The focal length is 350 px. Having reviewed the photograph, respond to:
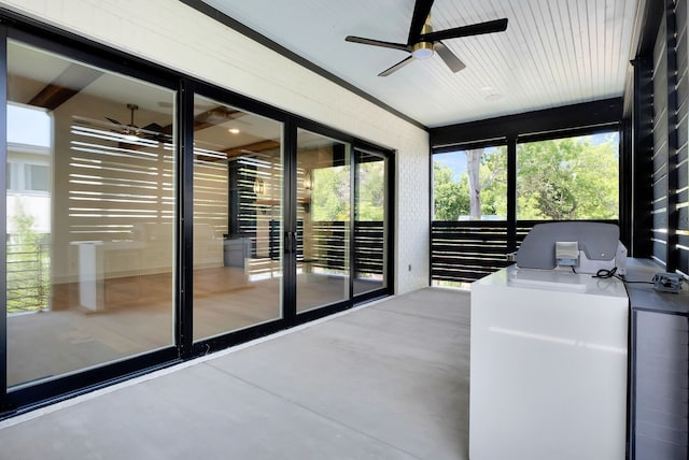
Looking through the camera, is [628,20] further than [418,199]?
No

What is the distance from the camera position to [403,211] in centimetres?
603

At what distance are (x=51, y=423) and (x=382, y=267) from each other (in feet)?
14.8

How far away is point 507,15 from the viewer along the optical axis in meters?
3.21

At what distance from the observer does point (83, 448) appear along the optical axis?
183cm

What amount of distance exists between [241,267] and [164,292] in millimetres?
852

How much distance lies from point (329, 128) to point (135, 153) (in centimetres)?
235

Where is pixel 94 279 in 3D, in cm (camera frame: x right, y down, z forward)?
(-210, 42, 295)

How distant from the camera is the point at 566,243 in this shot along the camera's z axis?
6.68 feet

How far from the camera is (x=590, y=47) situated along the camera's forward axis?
380 cm

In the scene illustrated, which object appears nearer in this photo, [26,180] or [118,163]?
[26,180]

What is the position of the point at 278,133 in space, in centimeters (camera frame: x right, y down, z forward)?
(-74, -108, 396)

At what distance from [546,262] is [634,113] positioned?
8.61 feet

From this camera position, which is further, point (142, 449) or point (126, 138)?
point (126, 138)

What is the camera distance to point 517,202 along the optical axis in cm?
592

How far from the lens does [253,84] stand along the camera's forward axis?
348cm

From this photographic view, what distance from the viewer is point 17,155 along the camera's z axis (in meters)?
2.34

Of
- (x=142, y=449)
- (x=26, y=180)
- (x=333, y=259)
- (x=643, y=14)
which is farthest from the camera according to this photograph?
(x=333, y=259)

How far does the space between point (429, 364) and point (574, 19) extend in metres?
3.43

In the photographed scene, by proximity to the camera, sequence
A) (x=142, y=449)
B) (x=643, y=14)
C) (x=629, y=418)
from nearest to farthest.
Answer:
(x=629, y=418) < (x=142, y=449) < (x=643, y=14)

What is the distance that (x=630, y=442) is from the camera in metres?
1.31

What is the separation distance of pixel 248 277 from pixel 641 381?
3.33 metres

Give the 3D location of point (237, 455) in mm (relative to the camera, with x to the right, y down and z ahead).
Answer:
(-546, 1149, 1796)
